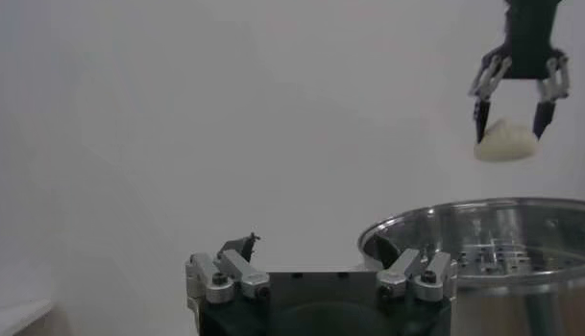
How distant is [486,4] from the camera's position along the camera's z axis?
0.69m

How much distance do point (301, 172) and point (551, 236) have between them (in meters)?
0.44

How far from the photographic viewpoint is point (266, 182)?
68.7 cm

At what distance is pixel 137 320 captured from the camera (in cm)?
69.0

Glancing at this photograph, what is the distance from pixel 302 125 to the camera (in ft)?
2.24

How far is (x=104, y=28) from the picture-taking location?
62.7cm

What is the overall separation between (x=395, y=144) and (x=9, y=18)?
0.81m

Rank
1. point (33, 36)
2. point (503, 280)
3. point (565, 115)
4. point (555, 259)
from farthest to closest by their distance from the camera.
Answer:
point (565, 115)
point (33, 36)
point (555, 259)
point (503, 280)

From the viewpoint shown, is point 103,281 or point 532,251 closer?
point 532,251

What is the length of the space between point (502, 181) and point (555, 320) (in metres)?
0.53

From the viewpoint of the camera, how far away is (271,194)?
690 millimetres

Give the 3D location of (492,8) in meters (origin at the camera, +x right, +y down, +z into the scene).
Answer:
(0.445, -0.356, 0.689)

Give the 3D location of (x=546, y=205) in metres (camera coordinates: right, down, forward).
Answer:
(0.356, 0.053, 0.433)

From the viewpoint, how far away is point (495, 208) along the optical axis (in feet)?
1.58

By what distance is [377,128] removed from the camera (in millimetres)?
696

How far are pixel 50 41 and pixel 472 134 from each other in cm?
90.5

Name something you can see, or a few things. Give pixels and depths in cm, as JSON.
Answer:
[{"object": "steamer", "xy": [490, 242], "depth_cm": 47.5}, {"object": "baozi", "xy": [505, 140], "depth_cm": 40.1}]

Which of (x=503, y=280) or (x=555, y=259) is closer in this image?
(x=503, y=280)
